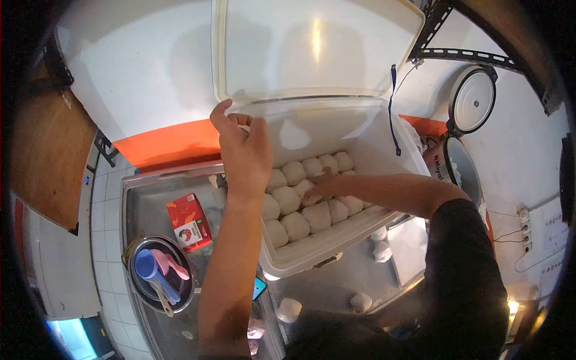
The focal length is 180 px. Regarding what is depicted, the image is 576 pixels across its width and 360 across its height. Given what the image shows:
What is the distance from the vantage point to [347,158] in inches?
26.94

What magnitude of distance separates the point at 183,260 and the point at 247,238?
0.378m

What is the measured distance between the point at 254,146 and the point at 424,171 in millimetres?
470

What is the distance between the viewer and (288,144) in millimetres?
517

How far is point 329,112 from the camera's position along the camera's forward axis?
45.5 cm

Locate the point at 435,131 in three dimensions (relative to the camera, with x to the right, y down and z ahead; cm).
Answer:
(102.3, -34.5, 98.7)

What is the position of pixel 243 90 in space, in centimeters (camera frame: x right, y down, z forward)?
(-9.4, -17.1, 31.4)

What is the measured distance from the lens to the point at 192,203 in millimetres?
522

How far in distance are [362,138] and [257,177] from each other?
50.6 cm

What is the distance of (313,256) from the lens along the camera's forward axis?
269mm

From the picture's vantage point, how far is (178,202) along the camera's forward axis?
511 mm

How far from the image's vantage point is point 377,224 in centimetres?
31.2

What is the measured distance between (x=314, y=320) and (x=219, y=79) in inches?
28.69

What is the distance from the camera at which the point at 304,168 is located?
2.075ft

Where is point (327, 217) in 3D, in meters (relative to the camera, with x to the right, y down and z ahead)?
(0.098, 0.107, 0.513)

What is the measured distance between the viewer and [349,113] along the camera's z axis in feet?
1.573
